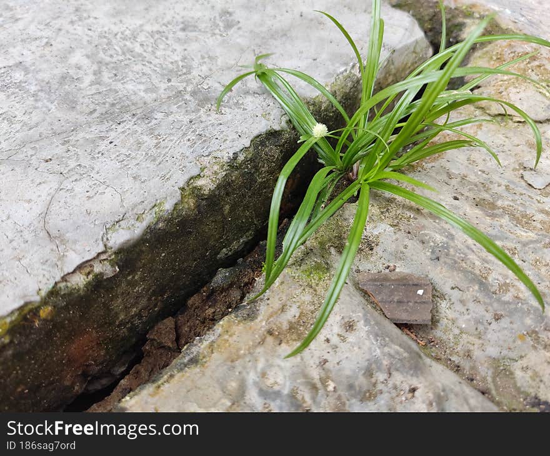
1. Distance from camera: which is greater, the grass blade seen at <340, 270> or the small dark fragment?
the small dark fragment
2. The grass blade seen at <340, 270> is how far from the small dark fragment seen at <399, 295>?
6.5 cm
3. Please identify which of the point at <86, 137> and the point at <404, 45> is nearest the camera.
the point at <86, 137>
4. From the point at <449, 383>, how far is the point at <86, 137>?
25.8 cm
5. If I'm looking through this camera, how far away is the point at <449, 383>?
33.8 cm
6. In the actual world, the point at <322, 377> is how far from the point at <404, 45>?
27.2 cm
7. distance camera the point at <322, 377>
33.7 cm
